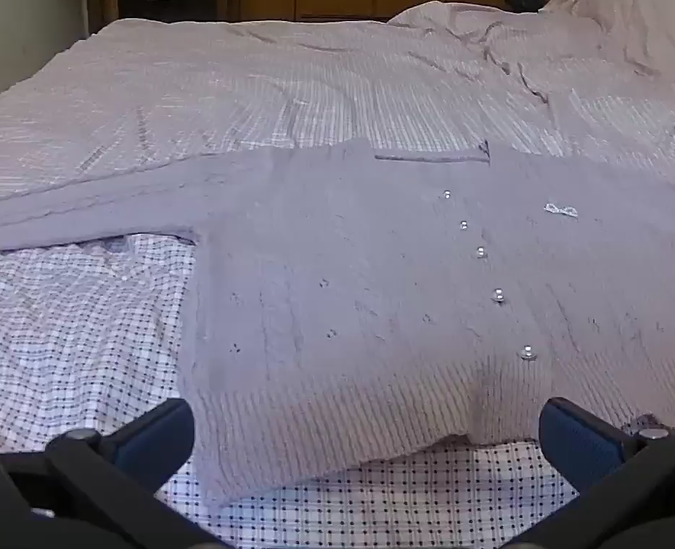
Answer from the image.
Work out how far pixel 371,71 is from the camera's viewpoint. -> 1.046 m.
Quick check: how far is pixel 345,120 from pixel 55,242? -> Roughly 0.455 m in a straight line.
the camera and pixel 512,393 more than 0.4 m apart? Yes or no? -> No
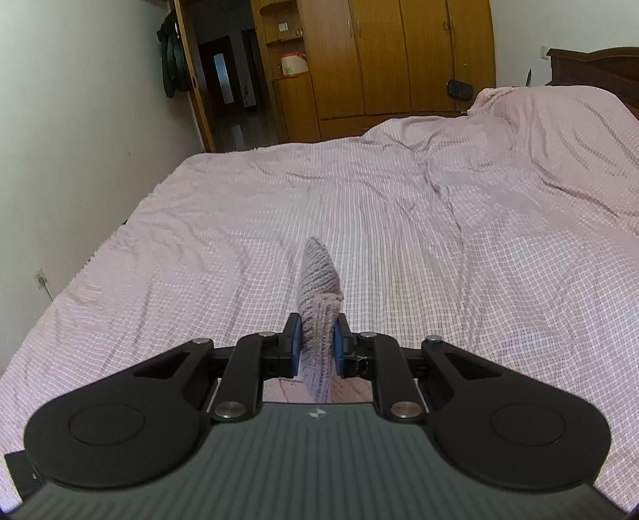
Work out how far pixel 411,339 is from the camera's viewpoint. -> 0.471 m.
Quick check: how far is pixel 411,339 from pixel 258,185? -> Roughly 0.835 m in a straight line.
the camera and pixel 171,62 more than 1 m apart? Yes or no? -> Yes
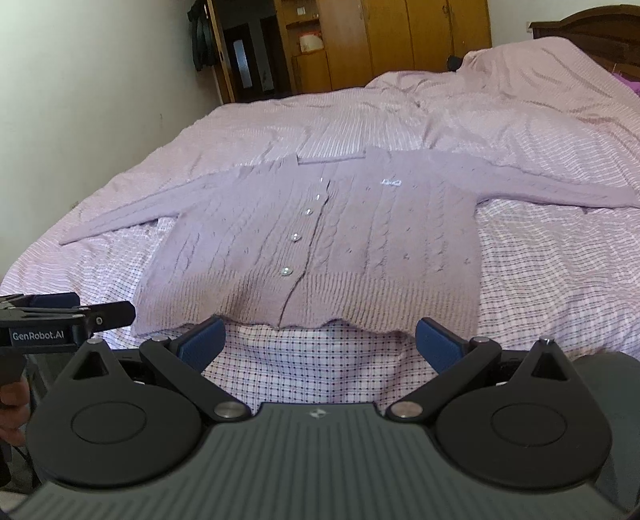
Work out how far pixel 386,42 is from the camera's viewpoint. -> 2.216 m.
Quick check: how far is pixel 386,42 from pixel 203,249? -> Roughly 2.792 m in a straight line.
the camera and pixel 347,147 more than 1.1 m apart? Yes or no? -> No
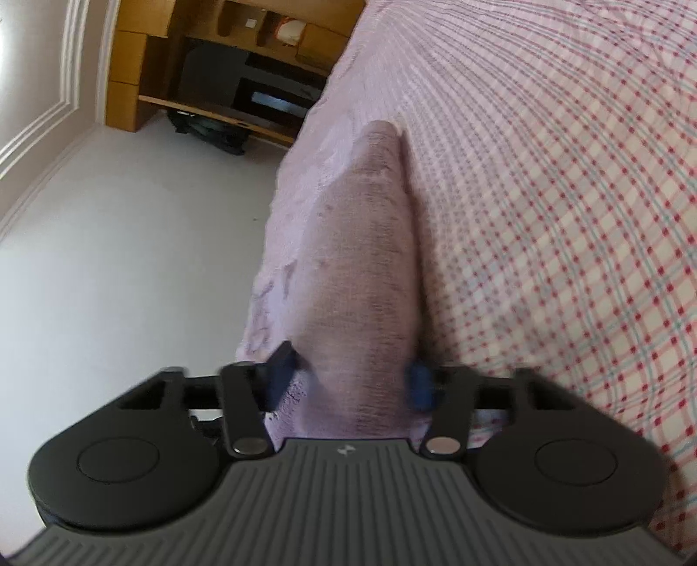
Work out how far pixel 145,87 is from the camera's viewpoint. -> 2.376 m.
Quick check: how far is pixel 245,162 from pixel 97,225? -> Roughly 1.629 m in a straight line.
the camera and pixel 238,268 more than 4.7 m apart? Yes or no? -> No
